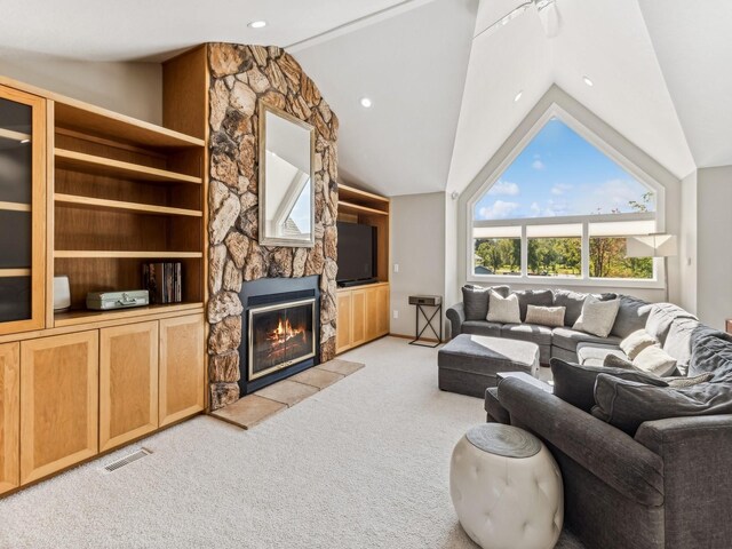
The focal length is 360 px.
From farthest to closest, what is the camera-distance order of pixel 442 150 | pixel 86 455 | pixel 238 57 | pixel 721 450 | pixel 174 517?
pixel 442 150 > pixel 238 57 > pixel 86 455 > pixel 174 517 > pixel 721 450

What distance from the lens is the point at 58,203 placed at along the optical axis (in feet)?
8.09

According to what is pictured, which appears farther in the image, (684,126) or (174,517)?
(684,126)

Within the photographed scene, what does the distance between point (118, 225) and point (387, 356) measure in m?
3.34

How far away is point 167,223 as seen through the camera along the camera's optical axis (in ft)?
10.6

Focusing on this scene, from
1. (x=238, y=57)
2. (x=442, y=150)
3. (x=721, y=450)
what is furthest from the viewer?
(x=442, y=150)

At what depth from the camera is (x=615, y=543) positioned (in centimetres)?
145

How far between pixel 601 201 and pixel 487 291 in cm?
213

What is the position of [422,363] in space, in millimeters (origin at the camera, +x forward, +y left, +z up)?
(4559, -718, -1124)

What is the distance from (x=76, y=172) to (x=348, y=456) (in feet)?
9.33

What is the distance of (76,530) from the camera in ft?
5.80

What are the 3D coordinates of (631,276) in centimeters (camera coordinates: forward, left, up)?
(516, -382, -2)

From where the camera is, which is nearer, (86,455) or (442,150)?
(86,455)

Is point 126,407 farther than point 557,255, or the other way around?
point 557,255

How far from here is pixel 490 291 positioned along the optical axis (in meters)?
5.21

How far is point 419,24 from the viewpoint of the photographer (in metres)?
3.35

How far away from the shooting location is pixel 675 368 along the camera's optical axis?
2391 mm

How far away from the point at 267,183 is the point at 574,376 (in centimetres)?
300

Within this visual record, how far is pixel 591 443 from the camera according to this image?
1475mm

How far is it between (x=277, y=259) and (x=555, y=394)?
2763 mm

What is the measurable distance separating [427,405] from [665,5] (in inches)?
147

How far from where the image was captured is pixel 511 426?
1.90 meters

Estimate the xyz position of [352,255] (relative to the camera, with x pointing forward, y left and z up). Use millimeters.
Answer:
(5309, 194, 279)
